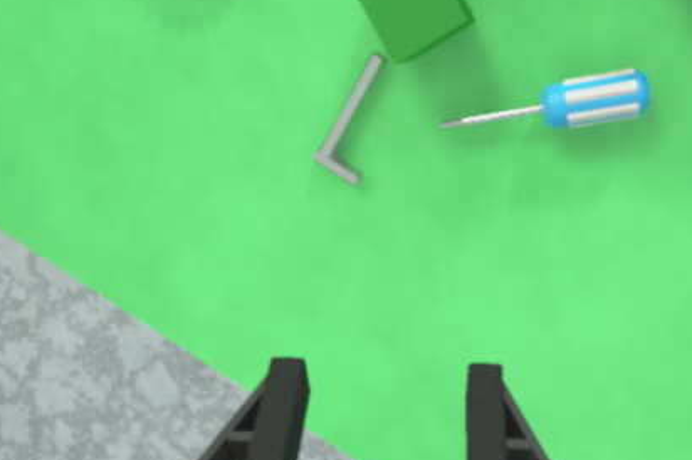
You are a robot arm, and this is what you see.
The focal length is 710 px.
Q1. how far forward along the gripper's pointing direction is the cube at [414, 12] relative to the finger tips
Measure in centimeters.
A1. I'd say 18.2 centimeters.

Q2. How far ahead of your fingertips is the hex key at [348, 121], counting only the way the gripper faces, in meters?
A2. Looks like 0.191 meters.

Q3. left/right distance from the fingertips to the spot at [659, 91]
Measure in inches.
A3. Close to 4.0 inches to the right.

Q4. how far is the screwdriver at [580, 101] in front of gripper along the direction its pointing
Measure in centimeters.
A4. 17.3 centimeters.

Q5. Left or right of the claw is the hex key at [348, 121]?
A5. Left, no doubt.

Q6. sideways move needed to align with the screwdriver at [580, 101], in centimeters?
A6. Maybe 6.6 centimeters to the right.

